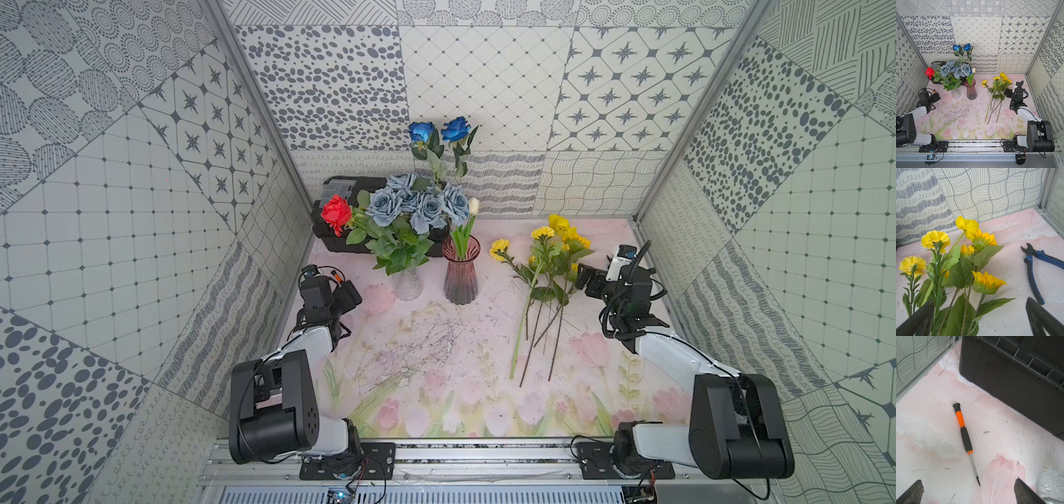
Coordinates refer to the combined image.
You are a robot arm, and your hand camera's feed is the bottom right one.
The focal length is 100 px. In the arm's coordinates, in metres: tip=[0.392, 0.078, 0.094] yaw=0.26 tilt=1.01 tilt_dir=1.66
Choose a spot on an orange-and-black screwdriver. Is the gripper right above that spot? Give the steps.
Orange-and-black screwdriver: at (964, 432)
Where the gripper would land: (955, 487)
Error right in the picture ≈ 0.009 m
Error up in the picture ≈ 0.080 m
Picture right, in the arm's axes = (cos(yaw), sin(yaw)) = (cos(0.26), sin(0.26)) = (0.966, 0.257)
Picture up, in the arm's axes = (-sin(yaw), cos(yaw)) = (-0.257, 0.966)
Move = error right · picture right + error up · picture up = 0.009 · (0.966, 0.257) + 0.080 · (-0.257, 0.966) = (-0.012, 0.080) m
New position = tip + move = (0.392, 0.078) + (-0.012, 0.080) = (0.380, 0.158) m
Distance to move = √((-0.012)² + 0.080²) = 0.081 m
Lined up (within 0.02 m)? 0.081 ≥ 0.02, so no
